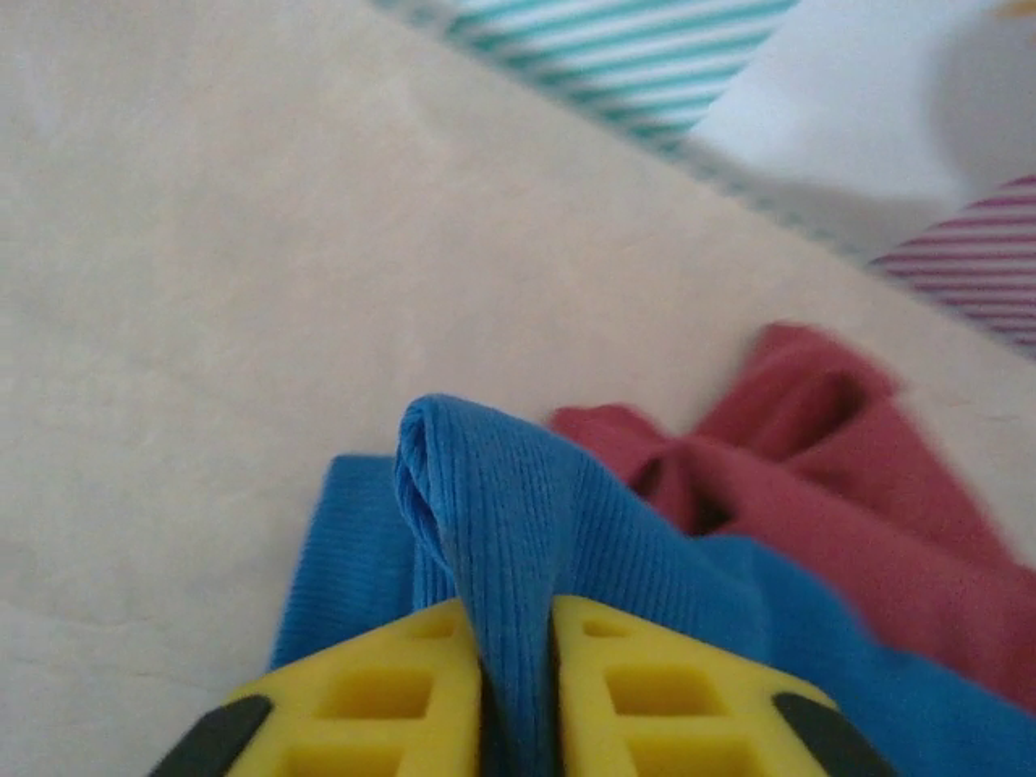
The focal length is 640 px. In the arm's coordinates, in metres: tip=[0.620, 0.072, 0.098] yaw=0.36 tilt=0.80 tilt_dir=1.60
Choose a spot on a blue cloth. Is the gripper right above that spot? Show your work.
Blue cloth: pixel (512, 522)
Spot straight below the gripper: (520, 630)
Gap right in the picture ≈ -0.006 m
Gap up in the picture ≈ 0.014 m
Picture right, in the arm's axes = (cos(yaw), sin(yaw)) = (cos(0.36), sin(0.36)) = (0.936, 0.352)
Picture up, in the arm's axes = (-sin(yaw), cos(yaw)) = (-0.352, 0.936)
Move = gap right × picture right + gap up × picture up = -0.006 × (0.936, 0.352) + 0.014 × (-0.352, 0.936) = (-0.011, 0.011) m
Target = tip + move = (0.620, 0.072) + (-0.011, 0.011) = (0.609, 0.083) m
Length of the move = √((-0.011)² + 0.011²) = 0.016 m
Lined up (within 0.02 m)? 0.016 < 0.02, so yes
